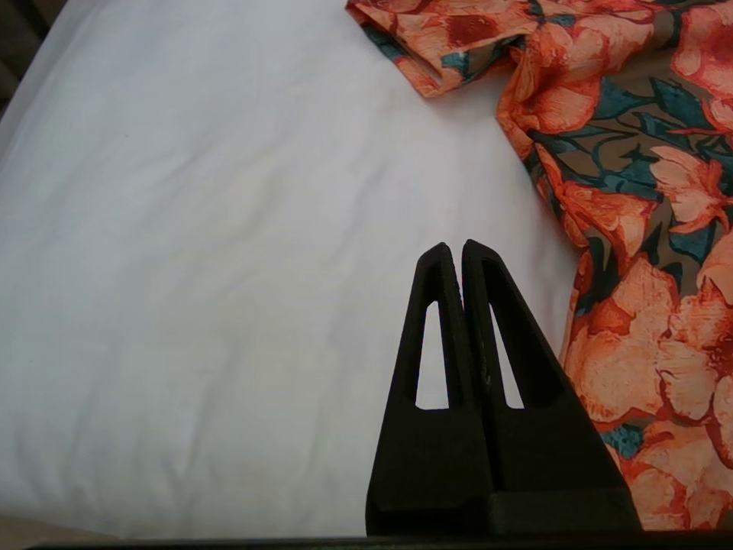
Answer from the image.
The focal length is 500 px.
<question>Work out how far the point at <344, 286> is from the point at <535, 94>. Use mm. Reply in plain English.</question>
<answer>The direct distance between the point at <344, 286> and the point at <535, 94> works out to 210 mm.</answer>
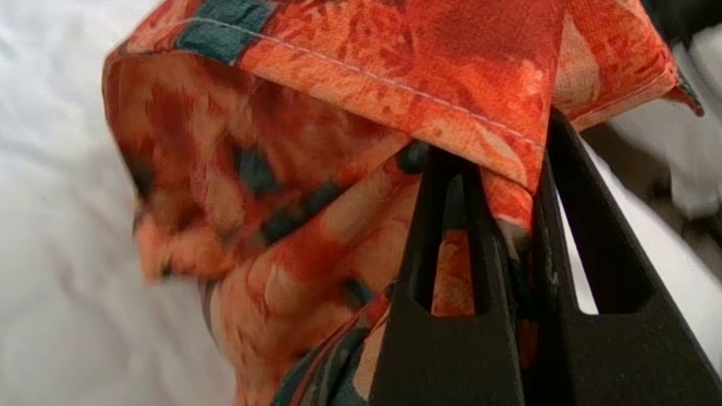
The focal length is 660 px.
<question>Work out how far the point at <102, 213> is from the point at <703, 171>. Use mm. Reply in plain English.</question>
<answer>The direct distance between the point at <102, 213> and the point at <703, 171> works out to 972 mm.</answer>
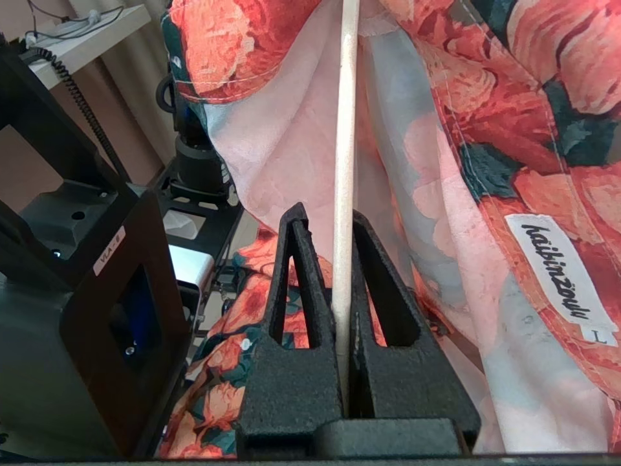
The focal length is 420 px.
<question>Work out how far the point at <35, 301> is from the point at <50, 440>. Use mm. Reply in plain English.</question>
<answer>The direct distance between the point at <35, 301> and the point at <50, 440> works out to 216 mm.</answer>
